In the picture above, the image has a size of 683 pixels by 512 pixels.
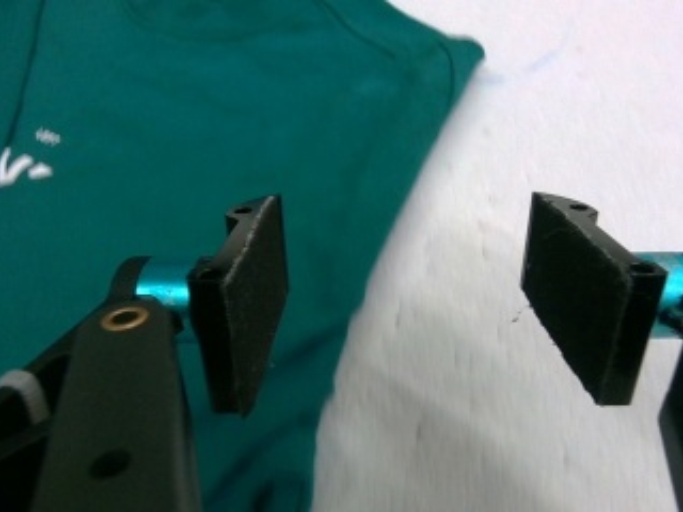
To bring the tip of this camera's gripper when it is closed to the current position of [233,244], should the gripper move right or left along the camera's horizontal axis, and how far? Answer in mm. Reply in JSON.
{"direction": "left", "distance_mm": 35}

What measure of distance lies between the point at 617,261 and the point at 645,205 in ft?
0.308

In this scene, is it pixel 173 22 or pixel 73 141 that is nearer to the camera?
pixel 73 141

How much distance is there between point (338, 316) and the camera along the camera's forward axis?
14.4 centimetres

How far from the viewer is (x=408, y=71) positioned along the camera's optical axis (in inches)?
7.34

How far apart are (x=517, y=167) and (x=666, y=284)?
9.7cm

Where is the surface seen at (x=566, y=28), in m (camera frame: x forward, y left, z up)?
(0.197, -0.099, 0.100)

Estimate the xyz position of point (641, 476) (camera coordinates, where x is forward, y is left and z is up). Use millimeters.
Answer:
(111, -75, -55)

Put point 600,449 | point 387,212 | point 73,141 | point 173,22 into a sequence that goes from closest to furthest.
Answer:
point 600,449 → point 387,212 → point 73,141 → point 173,22

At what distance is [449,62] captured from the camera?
0.182 metres

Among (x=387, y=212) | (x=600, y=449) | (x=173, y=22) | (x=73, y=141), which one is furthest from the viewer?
(x=173, y=22)

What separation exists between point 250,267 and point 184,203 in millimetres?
101

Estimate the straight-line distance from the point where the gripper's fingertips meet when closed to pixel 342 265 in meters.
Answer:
0.041

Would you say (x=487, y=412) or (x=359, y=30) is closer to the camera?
(x=487, y=412)

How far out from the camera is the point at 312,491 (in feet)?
0.405

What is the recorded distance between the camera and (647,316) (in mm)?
71

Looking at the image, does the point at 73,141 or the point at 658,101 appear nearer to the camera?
the point at 658,101

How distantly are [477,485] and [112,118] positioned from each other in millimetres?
203

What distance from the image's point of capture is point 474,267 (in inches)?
5.82

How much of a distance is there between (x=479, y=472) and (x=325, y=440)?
0.138 feet

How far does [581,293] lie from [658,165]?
4.10 inches

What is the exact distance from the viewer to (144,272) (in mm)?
86

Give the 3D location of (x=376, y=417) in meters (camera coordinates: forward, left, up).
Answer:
(0.130, -0.010, -0.045)

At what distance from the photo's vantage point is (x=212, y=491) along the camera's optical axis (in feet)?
0.400

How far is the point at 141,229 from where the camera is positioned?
173 mm

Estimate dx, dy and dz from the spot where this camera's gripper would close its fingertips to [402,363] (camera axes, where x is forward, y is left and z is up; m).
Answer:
(0.025, -0.003, -0.026)

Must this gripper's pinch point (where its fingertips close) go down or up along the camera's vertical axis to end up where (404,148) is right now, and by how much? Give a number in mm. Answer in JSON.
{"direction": "up", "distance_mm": 45}
